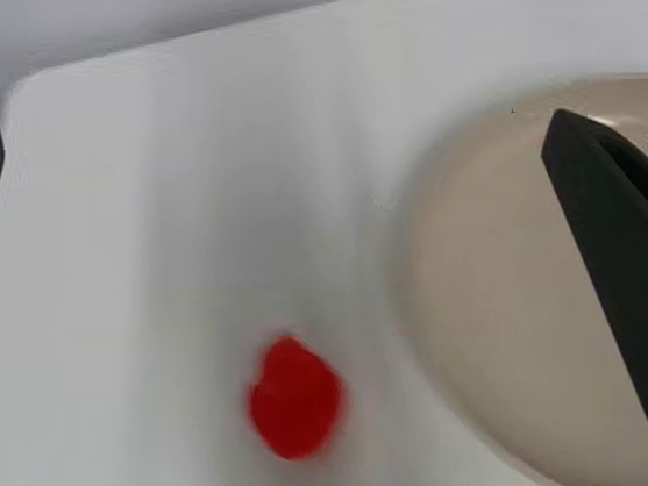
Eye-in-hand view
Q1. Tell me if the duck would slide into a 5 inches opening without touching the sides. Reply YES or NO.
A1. YES.

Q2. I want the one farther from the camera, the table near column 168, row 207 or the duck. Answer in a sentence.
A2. Of the pair the table and the duck, the one farther out is the table.

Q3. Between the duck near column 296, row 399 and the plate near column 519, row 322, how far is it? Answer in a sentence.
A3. The 3D distance between the plate and the duck comes to 4.4 inches.

